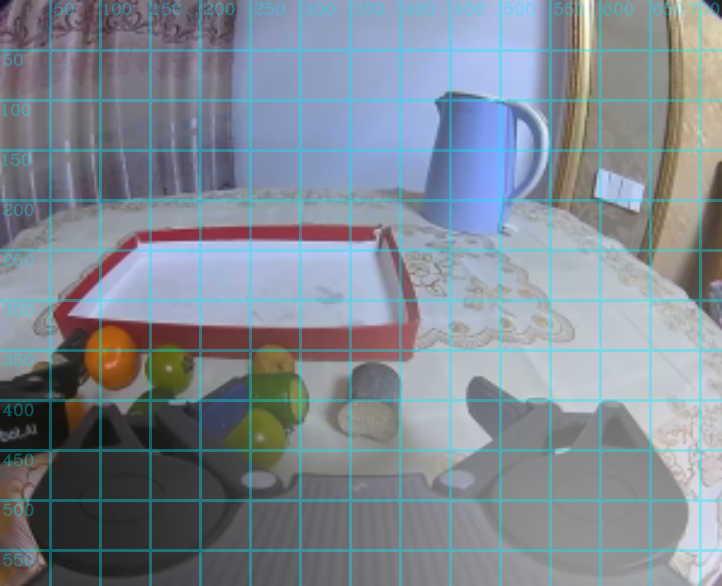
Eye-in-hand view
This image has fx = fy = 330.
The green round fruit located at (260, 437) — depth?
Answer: 0.15 m
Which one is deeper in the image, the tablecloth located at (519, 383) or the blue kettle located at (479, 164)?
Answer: the blue kettle
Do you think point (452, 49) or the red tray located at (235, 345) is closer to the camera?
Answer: the red tray located at (235, 345)
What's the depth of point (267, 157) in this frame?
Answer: 1.22 m
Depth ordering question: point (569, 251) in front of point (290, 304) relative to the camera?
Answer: no
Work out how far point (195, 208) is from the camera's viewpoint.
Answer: 0.53 m
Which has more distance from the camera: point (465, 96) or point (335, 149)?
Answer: point (335, 149)
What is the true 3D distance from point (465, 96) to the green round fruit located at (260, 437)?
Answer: 0.51 m
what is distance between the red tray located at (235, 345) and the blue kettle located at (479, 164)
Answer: 0.44 m
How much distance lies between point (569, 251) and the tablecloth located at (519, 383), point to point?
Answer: 0.38 m
